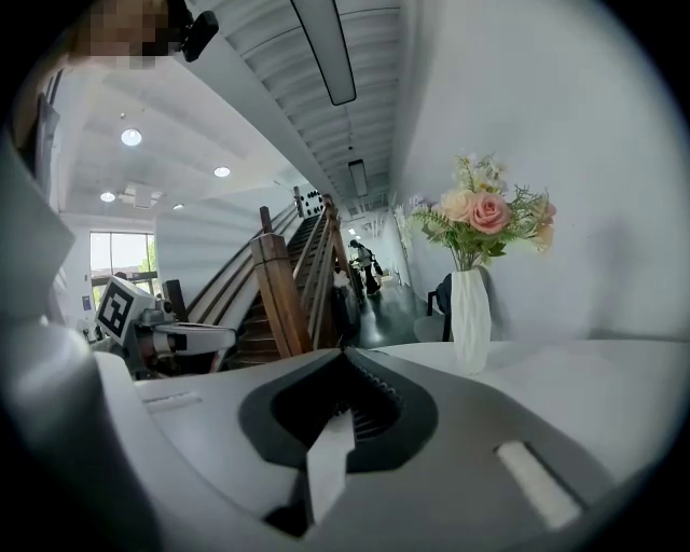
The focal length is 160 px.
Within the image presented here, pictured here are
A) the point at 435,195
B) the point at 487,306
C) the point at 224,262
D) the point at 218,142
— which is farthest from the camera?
the point at 218,142

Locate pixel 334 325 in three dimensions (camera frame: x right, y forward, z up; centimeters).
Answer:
(-14.0, 197.7, -67.7)

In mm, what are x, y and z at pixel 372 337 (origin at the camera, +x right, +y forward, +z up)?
(354, 2060, -892)

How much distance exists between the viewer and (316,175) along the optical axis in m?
2.277

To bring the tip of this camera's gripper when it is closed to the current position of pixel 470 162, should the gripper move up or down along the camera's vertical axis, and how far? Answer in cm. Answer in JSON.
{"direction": "up", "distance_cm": 18.7}

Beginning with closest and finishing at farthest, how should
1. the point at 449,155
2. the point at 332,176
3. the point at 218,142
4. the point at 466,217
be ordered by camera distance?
the point at 466,217 → the point at 449,155 → the point at 332,176 → the point at 218,142

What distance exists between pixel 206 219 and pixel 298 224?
3.027 metres

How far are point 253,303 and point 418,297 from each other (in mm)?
2994

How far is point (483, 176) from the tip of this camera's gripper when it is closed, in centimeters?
23.8

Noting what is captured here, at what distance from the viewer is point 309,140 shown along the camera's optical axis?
165.7 centimetres

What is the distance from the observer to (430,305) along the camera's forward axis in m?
1.246

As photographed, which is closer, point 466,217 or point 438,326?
point 466,217

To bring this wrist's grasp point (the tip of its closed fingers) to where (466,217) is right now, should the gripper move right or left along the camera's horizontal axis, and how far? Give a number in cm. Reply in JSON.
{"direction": "right", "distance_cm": 13.7}

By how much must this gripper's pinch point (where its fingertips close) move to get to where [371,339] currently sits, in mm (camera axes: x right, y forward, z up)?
(342, 1929, -843)

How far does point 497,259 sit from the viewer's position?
0.718 m

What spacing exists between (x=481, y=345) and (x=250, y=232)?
10.704ft

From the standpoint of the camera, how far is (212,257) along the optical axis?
1822 millimetres

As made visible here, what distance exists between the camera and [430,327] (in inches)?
41.18

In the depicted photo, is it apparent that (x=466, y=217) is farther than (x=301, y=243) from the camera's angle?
No

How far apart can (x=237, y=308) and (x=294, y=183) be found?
229.03 inches

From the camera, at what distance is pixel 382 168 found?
8.886 feet

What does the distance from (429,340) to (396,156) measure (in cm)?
241.4

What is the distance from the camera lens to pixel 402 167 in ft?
6.406

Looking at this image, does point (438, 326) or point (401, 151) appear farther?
point (401, 151)

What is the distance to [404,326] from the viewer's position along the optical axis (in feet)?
7.028

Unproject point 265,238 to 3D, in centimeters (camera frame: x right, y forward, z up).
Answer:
(-44.7, 84.6, 18.0)

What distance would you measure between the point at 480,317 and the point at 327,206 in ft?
9.246
